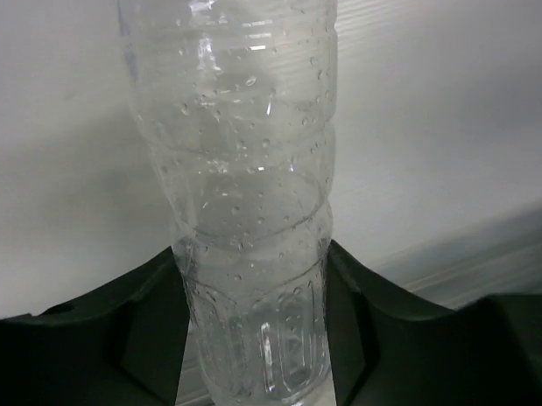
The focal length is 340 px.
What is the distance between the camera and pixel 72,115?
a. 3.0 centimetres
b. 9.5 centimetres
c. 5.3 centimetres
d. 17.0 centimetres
d.

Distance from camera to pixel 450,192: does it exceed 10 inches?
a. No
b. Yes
a.

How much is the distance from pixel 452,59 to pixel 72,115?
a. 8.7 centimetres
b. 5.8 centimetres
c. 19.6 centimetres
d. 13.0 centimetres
c.

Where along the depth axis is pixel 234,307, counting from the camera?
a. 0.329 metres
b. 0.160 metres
b.

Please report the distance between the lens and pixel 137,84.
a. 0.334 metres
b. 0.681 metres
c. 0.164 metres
c.

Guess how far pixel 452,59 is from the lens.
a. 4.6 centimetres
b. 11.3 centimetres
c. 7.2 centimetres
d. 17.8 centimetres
d.

